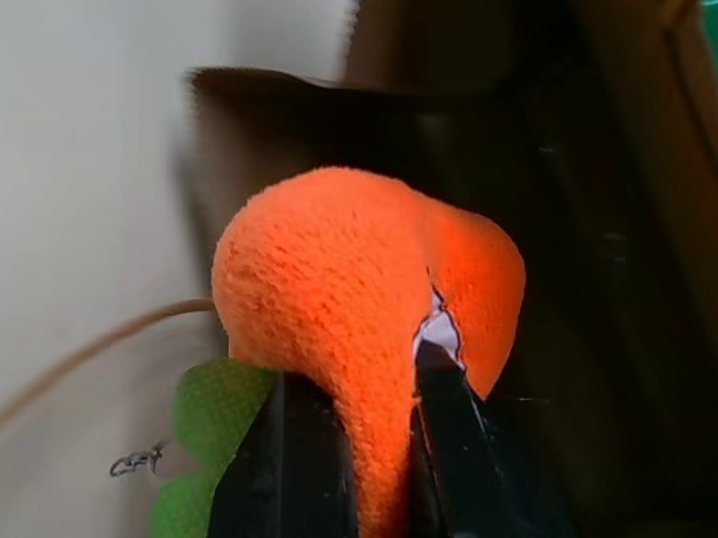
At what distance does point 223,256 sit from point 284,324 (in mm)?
14

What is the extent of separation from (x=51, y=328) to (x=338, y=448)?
11.2 centimetres

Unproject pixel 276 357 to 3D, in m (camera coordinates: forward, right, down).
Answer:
(0.076, -0.010, 0.011)

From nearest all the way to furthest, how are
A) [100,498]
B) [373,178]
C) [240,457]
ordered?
[240,457], [373,178], [100,498]

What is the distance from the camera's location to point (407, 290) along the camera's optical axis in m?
0.083

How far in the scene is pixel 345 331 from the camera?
0.242 ft

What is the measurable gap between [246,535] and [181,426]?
0.033m

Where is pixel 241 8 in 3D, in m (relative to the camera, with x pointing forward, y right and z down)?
(0.236, -0.046, -0.102)

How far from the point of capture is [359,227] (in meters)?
0.081

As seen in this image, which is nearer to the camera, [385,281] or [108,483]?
[385,281]

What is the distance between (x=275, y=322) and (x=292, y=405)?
0.010 m

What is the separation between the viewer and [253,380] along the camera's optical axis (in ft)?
0.260

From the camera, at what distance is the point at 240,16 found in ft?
0.768

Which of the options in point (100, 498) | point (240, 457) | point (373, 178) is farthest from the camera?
point (100, 498)

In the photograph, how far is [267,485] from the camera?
0.062 metres

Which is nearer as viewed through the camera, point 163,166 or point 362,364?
point 362,364

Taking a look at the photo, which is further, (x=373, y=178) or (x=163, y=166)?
(x=163, y=166)

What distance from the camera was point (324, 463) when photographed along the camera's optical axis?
0.064 m

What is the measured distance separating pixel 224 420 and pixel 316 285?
2.4 cm

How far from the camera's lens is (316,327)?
7.3 centimetres

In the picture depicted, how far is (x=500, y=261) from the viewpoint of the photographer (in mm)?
120

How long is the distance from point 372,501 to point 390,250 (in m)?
0.033

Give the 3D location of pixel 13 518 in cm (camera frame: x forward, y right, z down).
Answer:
(13.0, -8.0, 5.8)
